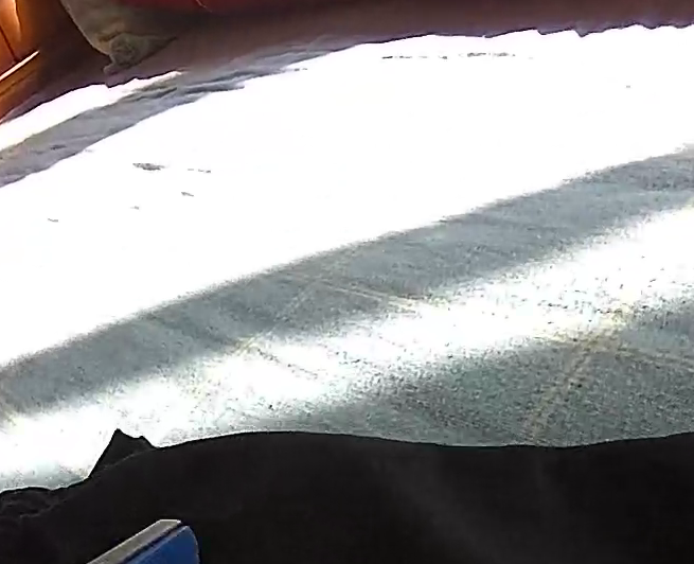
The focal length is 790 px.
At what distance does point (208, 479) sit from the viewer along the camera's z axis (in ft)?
0.82

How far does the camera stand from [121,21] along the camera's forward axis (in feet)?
3.76

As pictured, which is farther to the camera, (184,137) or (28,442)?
(184,137)

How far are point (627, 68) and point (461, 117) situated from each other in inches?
4.65

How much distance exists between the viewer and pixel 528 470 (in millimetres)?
222

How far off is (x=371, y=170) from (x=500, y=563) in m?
0.34

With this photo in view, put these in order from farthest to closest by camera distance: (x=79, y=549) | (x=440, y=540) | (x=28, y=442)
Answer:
(x=28, y=442)
(x=79, y=549)
(x=440, y=540)

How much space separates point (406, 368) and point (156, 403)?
0.423ft

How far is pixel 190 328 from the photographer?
41.6cm

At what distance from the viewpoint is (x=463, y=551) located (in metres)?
0.19

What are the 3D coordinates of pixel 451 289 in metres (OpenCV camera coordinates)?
(0.047, 0.003, 0.357)

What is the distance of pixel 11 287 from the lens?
565 mm

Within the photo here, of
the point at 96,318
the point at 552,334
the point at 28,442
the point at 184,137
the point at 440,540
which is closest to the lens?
the point at 440,540

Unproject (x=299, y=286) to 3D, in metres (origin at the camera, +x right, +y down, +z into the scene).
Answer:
(-0.025, 0.002, 0.408)

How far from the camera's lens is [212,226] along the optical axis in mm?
514

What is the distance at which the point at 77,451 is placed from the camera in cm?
36.3

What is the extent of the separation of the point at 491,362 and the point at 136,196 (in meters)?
0.39

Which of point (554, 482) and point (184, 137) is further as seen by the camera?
point (184, 137)

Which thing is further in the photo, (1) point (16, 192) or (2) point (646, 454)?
(1) point (16, 192)

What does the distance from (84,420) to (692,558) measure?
0.30 m

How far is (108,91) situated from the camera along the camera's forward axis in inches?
39.24

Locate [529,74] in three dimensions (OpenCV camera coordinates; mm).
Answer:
(127, -150, 543)

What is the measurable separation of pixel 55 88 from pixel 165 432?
1020 millimetres
